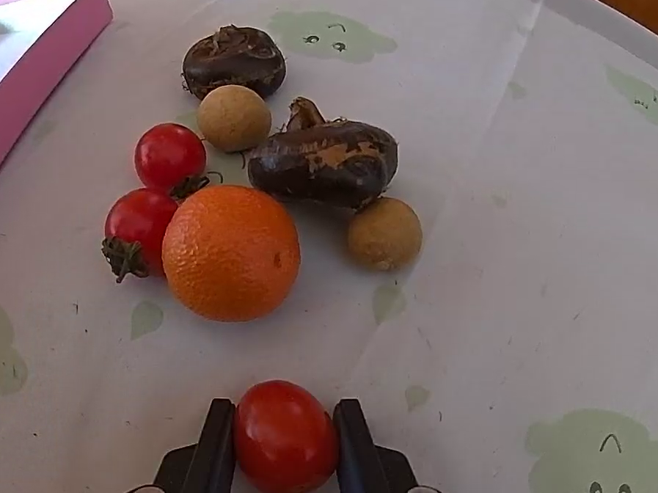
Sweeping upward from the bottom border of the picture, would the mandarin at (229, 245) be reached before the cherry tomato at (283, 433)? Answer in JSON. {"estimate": "no"}
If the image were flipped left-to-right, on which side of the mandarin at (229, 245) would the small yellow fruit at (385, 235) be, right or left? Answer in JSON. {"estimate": "left"}
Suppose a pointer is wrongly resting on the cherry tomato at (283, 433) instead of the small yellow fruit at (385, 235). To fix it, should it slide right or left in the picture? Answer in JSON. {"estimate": "right"}
